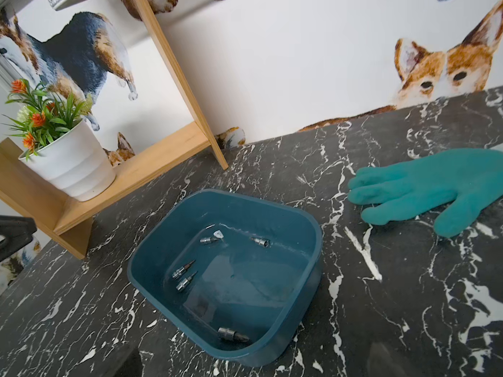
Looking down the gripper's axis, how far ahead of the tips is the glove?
It's 21.3 cm.
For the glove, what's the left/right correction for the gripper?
Maybe 24.2 cm to the right.
